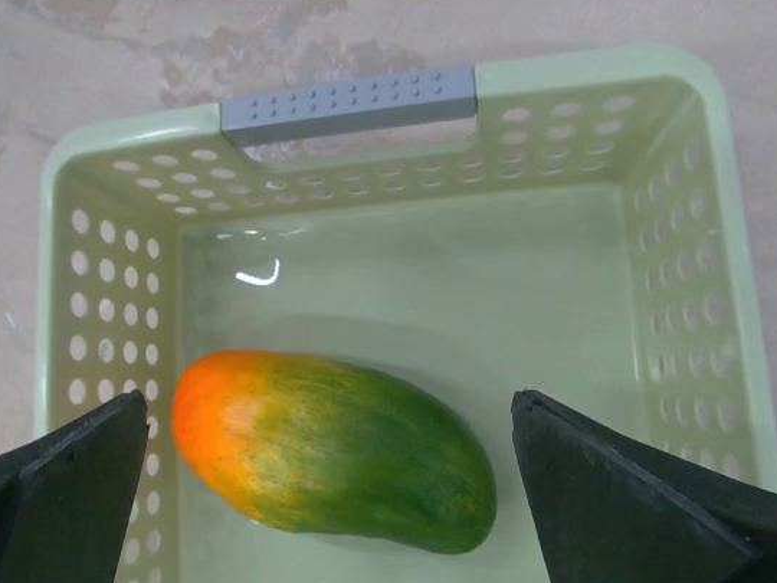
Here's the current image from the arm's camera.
[INFO] end effector lateral offset to the green basket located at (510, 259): right by 2.8 in
[INFO] the green basket forward offset from the gripper tips along the approach axis: 4.0 in
